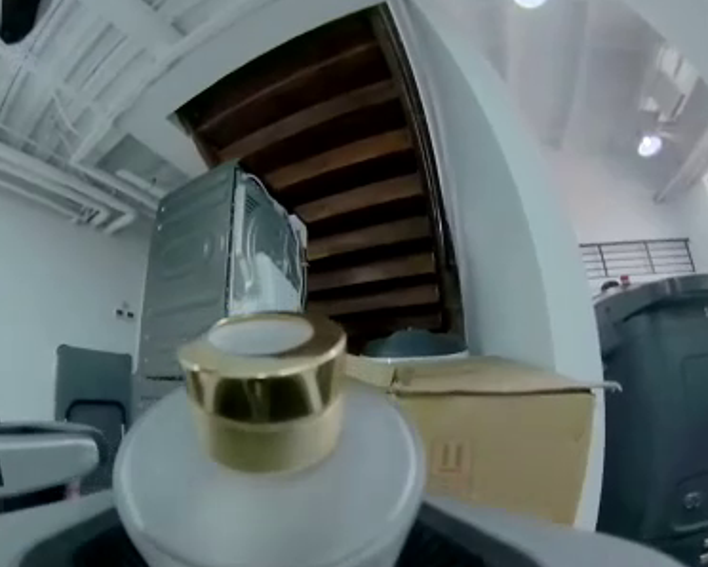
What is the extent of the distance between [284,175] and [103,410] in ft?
6.97

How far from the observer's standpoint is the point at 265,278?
1.01 metres

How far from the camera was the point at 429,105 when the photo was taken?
180.7cm

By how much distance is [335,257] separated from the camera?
89.21 inches

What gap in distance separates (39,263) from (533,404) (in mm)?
2753

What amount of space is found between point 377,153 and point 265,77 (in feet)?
2.55

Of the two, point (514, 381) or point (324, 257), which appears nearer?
point (514, 381)

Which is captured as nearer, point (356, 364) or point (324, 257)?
point (356, 364)

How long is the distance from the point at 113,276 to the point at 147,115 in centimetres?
147.1

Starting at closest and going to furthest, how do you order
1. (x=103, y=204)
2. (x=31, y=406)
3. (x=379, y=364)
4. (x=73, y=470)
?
1. (x=73, y=470)
2. (x=379, y=364)
3. (x=31, y=406)
4. (x=103, y=204)

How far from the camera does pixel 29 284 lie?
49.98 inches

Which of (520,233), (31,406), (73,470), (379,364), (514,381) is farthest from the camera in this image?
(31,406)

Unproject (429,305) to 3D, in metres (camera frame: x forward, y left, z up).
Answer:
(2.344, -0.601, -0.165)

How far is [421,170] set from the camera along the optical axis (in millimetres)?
1700

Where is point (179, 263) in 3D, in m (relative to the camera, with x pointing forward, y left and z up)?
(0.960, 0.644, 0.097)

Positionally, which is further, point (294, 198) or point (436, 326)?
point (436, 326)

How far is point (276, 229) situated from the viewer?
3.973ft

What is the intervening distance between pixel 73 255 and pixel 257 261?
2007mm

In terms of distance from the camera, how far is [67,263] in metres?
1.60

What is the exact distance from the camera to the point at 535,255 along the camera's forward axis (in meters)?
0.58

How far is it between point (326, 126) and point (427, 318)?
5.370 feet

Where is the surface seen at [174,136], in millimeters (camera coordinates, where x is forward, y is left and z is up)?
(1566, 1084, 1009)

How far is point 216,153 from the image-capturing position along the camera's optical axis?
5.750 ft
